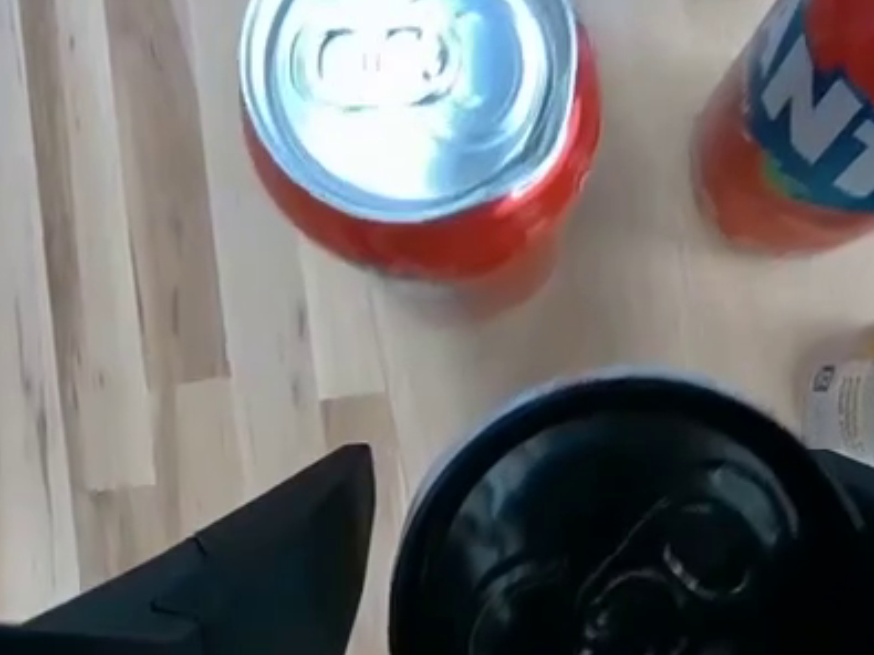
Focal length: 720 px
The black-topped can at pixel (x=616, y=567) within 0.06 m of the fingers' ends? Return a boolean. true
